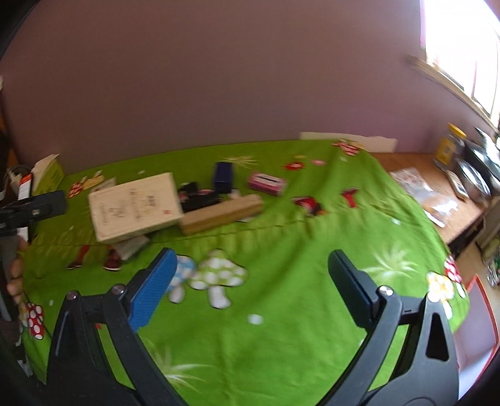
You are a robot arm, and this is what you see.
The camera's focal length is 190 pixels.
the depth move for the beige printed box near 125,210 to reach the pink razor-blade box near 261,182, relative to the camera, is farther
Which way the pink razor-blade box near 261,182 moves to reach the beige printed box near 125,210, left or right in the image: left.
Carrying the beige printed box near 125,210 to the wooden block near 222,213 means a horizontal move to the right in the frame.
